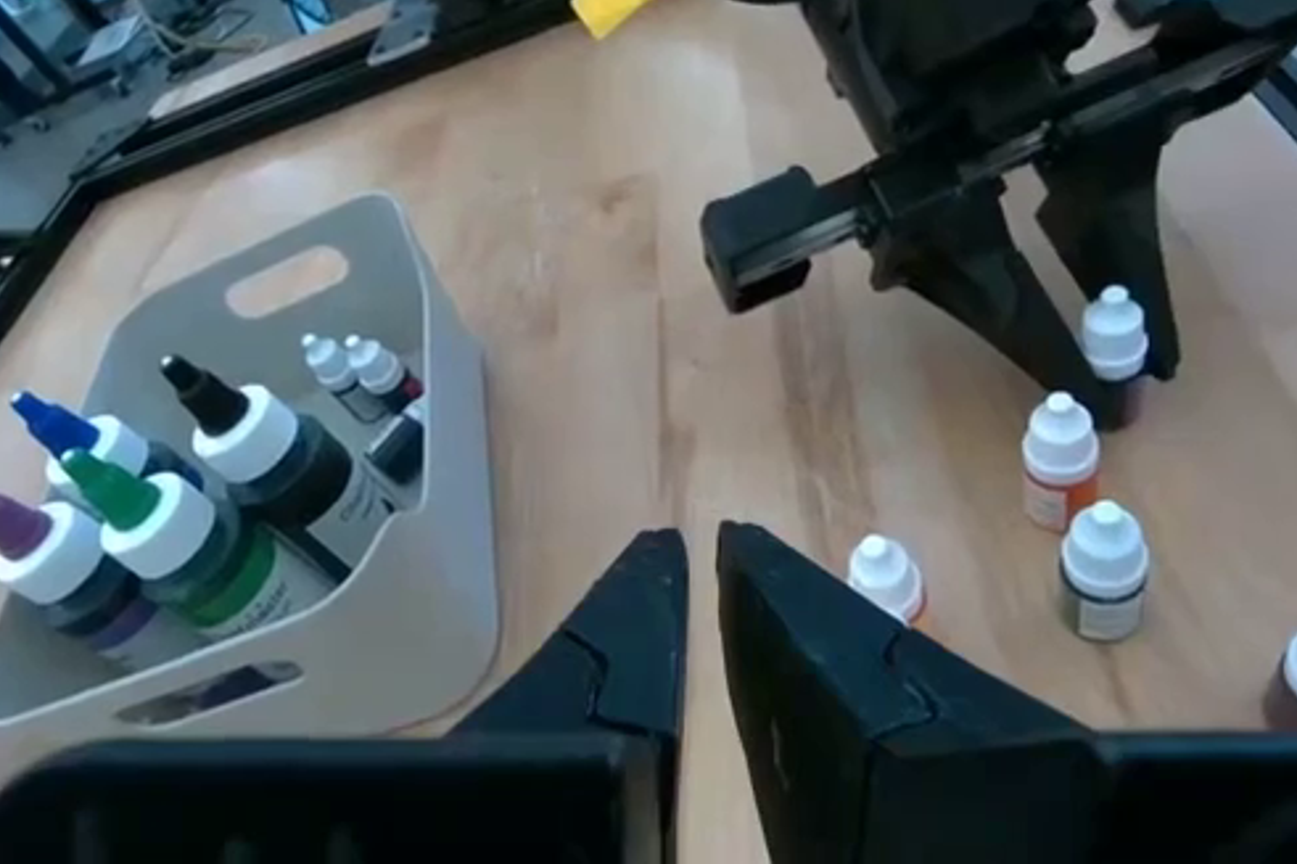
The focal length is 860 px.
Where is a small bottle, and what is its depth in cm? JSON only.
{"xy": [1060, 442], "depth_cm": 21.5}
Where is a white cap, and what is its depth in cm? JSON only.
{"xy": [883, 574], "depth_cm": 20.8}
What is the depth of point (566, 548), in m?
0.304
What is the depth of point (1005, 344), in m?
0.246
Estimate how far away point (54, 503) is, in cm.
25.9
